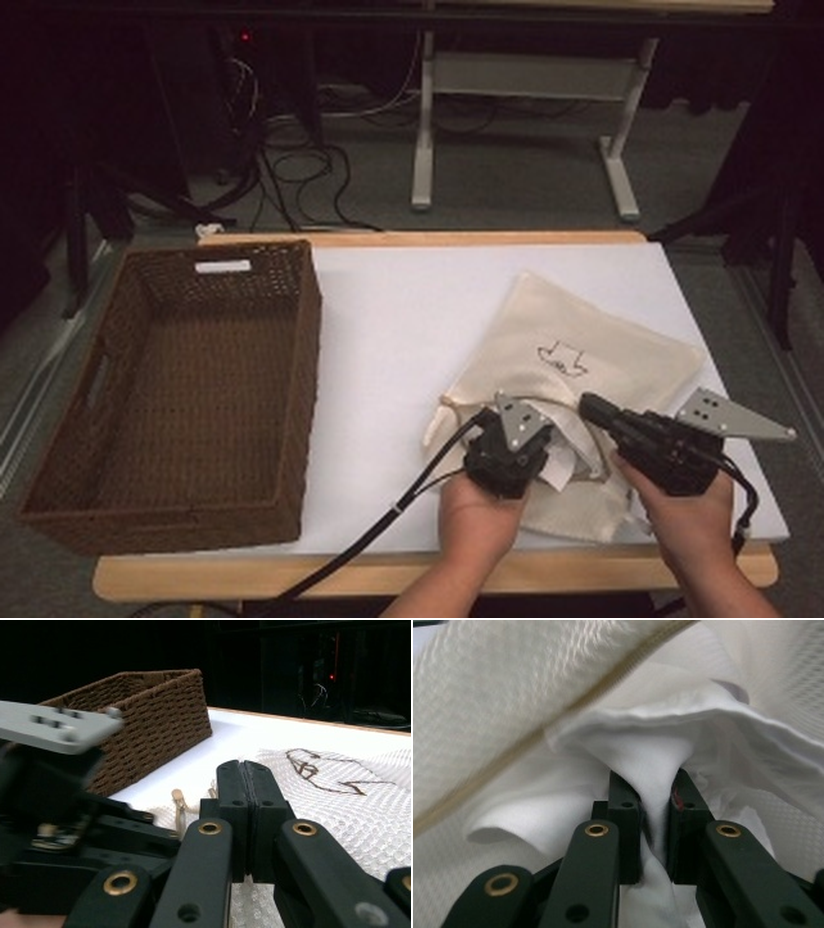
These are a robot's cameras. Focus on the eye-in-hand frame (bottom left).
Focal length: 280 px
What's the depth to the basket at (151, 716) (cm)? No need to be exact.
44 centimeters.

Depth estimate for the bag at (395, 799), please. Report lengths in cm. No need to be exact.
28 centimeters.

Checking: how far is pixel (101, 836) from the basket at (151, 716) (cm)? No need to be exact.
31 centimeters.

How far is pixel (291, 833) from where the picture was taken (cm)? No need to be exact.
7 centimeters.

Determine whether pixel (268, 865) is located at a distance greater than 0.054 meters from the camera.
Yes.

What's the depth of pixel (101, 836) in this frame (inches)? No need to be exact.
6 inches.

